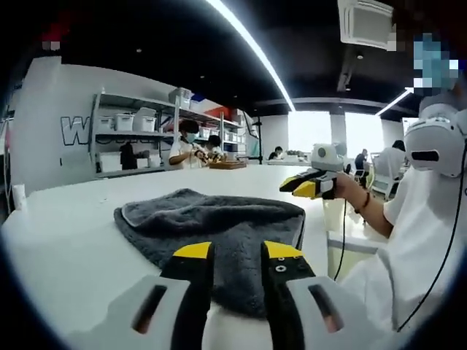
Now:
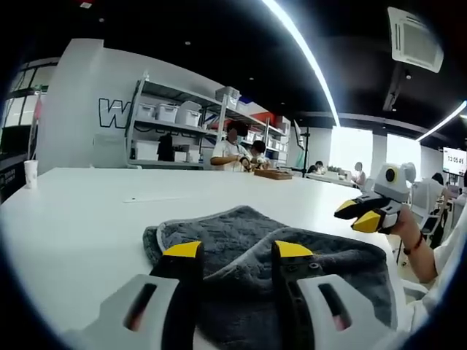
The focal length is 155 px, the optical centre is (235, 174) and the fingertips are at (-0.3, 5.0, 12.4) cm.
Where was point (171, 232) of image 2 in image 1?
[132, 209]
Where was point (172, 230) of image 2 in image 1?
[132, 207]
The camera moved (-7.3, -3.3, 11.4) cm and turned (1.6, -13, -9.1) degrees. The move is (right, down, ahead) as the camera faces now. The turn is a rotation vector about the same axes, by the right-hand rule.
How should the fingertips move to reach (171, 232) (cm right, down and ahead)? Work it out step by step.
Same point in image 1: (132, 209)
Lens distortion: too large to triangulate
Depth by eye ≈ 20.7 cm
Right of the camera ≈ -9.7 cm
Down from the camera ≈ 8.8 cm
From the fingertips = (right, down, depth) - fingertips = (-9.7, 8.8, 20.7) - (-0.3, 5.0, 12.4) = (-9.4, 3.8, 8.3) cm
Between the fingers? no
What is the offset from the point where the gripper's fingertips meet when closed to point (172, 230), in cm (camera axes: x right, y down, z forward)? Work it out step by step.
Same point in image 1: (132, 207)
Lens distortion: noticeable, but triangulation still works here
With the camera's turn undone = (132, 207) rotated by (-1.6, 13, 9.1) degrees = (173, 195)
Disparity in y = 195 - 230 = -35 px
Pixels from centre = 195 - 174 = 21 px
Depth = (focal length × move down - pixels from centre × move ahead) / disparity = (155 × (-3.3) - 21 × 11.4) / (-35) = (-511.5 - 239.4) / (-35) = -750.9 / (-35) = 21.5 cm
Right of the camera ≈ -9.8 cm
Down from the camera ≈ 8.7 cm
From the fingertips = (right, down, depth) - fingertips = (-9.8, 8.7, 21.5) - (-0.3, 5.0, 12.4) = (-9.5, 3.7, 9.1) cm
Between the fingers? no
